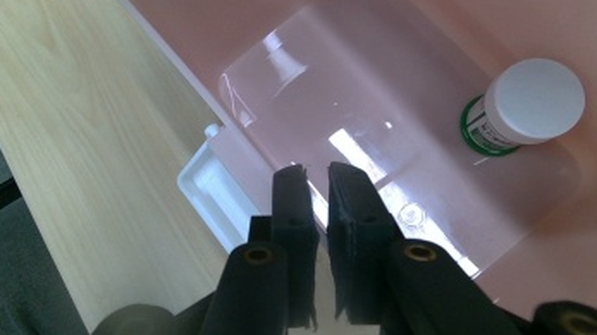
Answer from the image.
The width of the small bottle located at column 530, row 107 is 3.8 centimetres.
